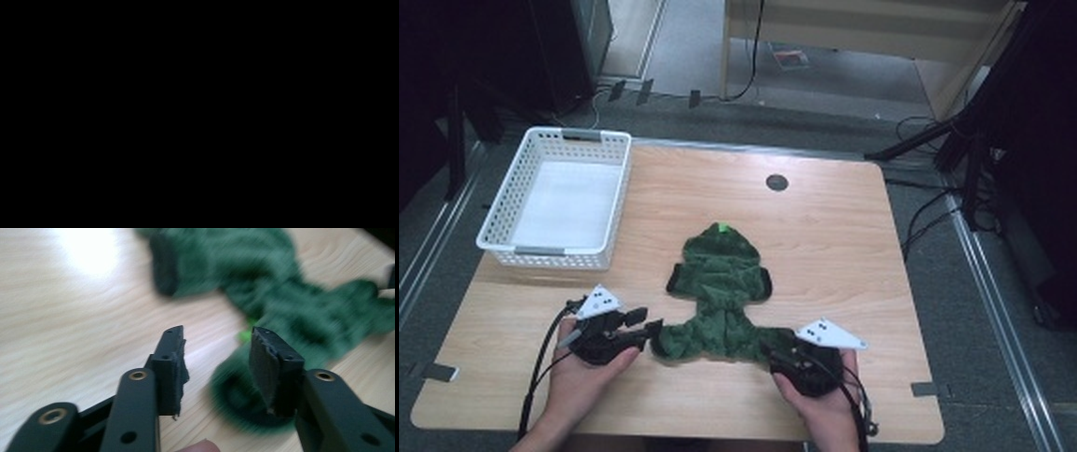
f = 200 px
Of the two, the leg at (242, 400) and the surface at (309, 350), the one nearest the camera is the leg at (242, 400).
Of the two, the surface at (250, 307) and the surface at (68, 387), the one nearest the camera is the surface at (68, 387).
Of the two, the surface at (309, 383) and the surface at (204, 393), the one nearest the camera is the surface at (309, 383).
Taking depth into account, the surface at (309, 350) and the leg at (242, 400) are 7.6 cm apart.
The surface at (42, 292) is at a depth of 13.8 cm.
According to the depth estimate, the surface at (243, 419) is 12.3 cm from the camera.
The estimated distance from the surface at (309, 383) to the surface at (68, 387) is 11.7 cm.
